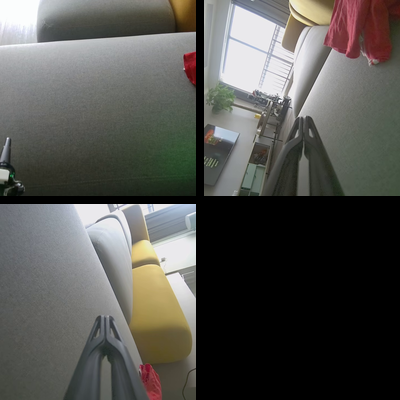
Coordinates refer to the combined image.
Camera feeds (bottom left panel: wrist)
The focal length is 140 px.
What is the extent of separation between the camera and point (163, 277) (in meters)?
1.405

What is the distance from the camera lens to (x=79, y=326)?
0.818 ft

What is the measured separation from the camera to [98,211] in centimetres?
232.9

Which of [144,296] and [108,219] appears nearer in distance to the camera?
[144,296]

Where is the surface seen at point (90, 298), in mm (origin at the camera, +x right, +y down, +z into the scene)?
(-16, -7, 309)

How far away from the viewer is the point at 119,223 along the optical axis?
154.2 cm

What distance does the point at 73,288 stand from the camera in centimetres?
26.0

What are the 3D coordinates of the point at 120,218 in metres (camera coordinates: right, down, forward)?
(0.293, -1.096, 1.832)

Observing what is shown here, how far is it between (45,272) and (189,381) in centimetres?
98.6

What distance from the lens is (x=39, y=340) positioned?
17.6cm

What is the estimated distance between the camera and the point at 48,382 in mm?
177

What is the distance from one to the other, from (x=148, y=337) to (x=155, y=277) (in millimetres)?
732

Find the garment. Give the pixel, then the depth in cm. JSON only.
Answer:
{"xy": [151, 382], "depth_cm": 52.4}

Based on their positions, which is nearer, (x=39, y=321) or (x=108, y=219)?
(x=39, y=321)

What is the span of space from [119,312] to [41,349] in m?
0.371

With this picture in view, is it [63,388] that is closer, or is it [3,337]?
[3,337]

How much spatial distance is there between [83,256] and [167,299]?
91.2cm

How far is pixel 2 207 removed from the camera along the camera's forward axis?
6.74 inches
